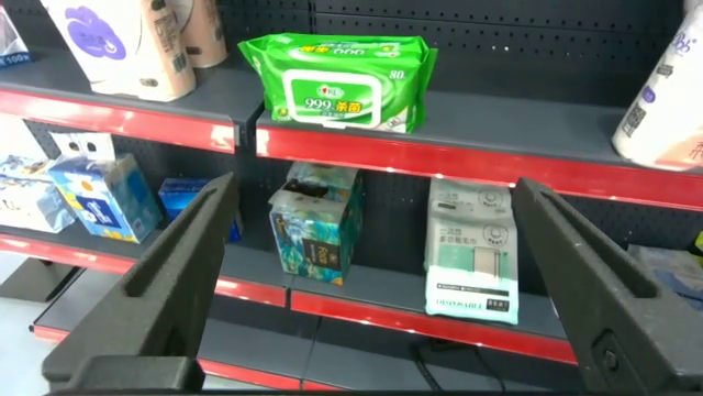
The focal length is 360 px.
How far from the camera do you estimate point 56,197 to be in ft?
2.667

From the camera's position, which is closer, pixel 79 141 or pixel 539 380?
pixel 79 141

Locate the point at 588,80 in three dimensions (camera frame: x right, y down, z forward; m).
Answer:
(0.376, -0.196, 0.570)

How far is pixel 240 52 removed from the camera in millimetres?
631

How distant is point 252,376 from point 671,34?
109.8 centimetres

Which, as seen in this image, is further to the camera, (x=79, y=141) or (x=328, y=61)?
(x=79, y=141)

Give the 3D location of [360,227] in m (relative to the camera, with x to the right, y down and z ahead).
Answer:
(0.022, 0.052, 0.820)

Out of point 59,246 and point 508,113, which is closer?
point 508,113

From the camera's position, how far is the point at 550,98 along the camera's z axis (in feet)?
1.729

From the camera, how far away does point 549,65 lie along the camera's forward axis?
0.604 m

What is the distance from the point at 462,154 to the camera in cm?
43.4

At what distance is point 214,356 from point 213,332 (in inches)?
2.83

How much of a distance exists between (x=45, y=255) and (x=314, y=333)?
2.191ft

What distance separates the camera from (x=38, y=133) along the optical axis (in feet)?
2.807

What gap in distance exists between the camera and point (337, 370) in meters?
0.942

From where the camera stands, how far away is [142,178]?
77.6 centimetres

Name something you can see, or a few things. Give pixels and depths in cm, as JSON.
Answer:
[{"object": "white-green pack", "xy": [472, 259], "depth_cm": 69.7}, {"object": "teal box", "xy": [319, 224], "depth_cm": 62.1}, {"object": "green wipes pack", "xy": [334, 81], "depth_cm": 39.9}]

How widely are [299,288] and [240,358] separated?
0.385 metres
